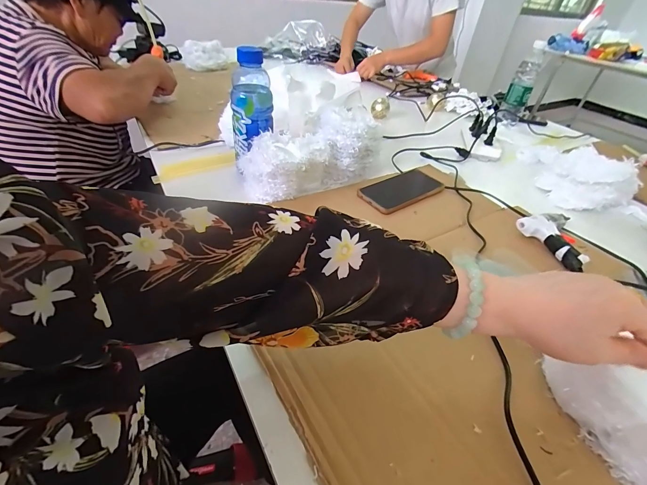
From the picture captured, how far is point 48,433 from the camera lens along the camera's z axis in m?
0.171

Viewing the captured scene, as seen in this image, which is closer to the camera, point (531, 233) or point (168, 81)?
point (531, 233)

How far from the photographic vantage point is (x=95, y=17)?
0.766 m

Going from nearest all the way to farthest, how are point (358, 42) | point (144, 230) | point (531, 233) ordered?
point (144, 230) → point (531, 233) → point (358, 42)

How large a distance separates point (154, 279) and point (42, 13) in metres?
0.978

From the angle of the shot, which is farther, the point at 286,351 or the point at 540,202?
the point at 540,202

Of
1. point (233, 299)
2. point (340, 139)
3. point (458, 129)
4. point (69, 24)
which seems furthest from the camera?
point (458, 129)

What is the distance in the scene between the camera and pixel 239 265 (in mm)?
188

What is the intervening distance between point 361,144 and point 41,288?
1.783ft

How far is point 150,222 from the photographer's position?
0.559ft

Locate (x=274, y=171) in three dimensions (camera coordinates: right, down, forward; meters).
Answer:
(-0.080, -0.117, 0.510)

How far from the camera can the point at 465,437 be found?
0.276 m

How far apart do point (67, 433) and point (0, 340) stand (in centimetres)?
8.8

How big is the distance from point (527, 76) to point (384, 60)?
0.551 meters

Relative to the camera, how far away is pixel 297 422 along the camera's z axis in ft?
0.901

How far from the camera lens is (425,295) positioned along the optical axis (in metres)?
0.228

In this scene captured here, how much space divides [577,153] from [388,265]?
0.668m

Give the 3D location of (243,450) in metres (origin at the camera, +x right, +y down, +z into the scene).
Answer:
(-0.233, 0.605, 0.911)

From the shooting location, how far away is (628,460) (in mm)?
261

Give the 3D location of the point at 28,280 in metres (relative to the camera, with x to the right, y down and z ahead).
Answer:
(-0.118, 0.015, 0.125)

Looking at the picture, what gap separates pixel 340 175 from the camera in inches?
23.88

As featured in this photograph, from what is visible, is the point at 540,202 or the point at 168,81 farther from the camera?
the point at 168,81

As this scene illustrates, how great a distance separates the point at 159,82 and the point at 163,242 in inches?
31.44
